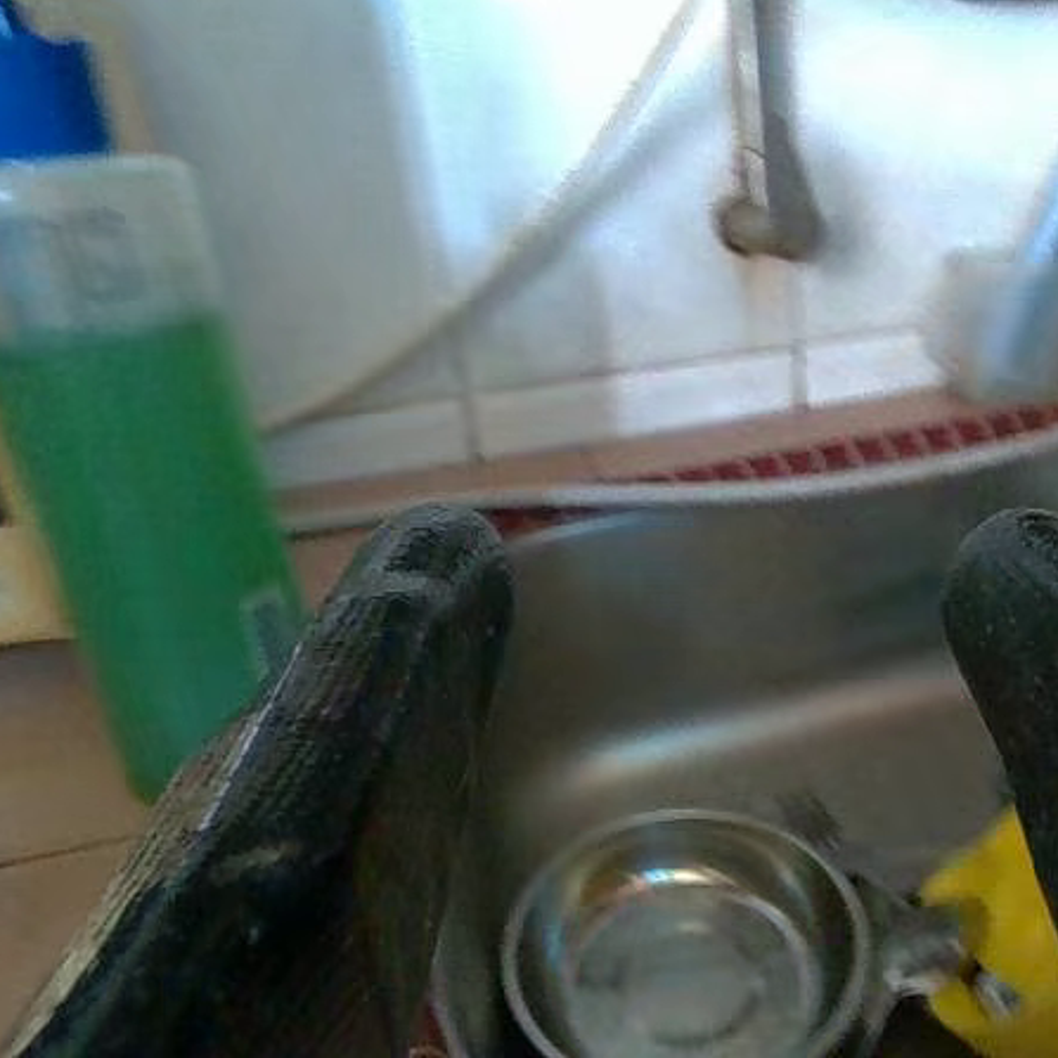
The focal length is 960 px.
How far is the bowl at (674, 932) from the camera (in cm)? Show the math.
Physical span: about 14.3 cm
Edges: (505, 932), (869, 932)
Span in the image = 869 - 505 = 364 px
Depth = focal length * physical span / span in the image = 960 * 14.3 / 364 = 37.7 cm
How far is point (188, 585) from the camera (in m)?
0.241
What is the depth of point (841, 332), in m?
0.543
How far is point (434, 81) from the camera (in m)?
0.448
